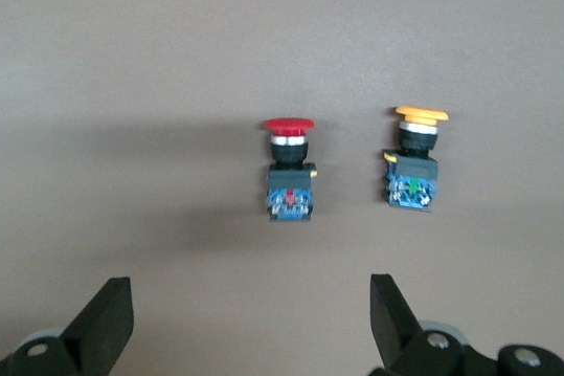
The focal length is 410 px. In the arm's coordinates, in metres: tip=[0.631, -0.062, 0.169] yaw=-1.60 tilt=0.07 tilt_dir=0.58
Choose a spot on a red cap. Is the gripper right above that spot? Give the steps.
Red cap: at (283, 127)
Going straight down, the gripper lands at: (269, 200)
Offset right in the image ~ 0.010 m
Offset up in the image ~ 0.057 m
Image right, in the arm's axes = (cos(yaw), sin(yaw)) = (cos(-1.60), sin(-1.60)) = (-0.029, -1.000)
Image up, in the arm's axes = (-sin(yaw), cos(yaw)) = (1.000, -0.029)
Move = offset right * image right + offset up * image up = 0.010 * (-0.029, -1.000) + 0.057 * (1.000, -0.029) = (0.057, -0.012) m
Goal = tip + move = (0.631, -0.062) + (0.057, -0.012) = (0.688, -0.074) m
Length of the move = sqrt(0.057**2 + (-0.012)**2) = 0.058 m
Lined up (within 0.02 m)? 0.058 >= 0.02, so no
